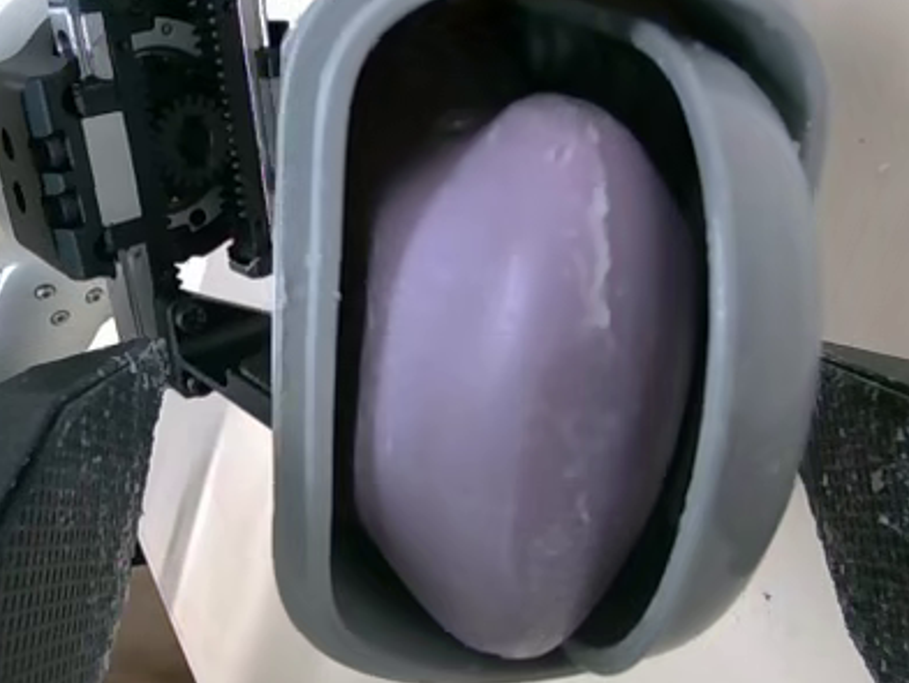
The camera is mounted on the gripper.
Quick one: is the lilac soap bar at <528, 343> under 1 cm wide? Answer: No
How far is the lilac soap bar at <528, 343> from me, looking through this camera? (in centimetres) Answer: Roughly 6.3 cm
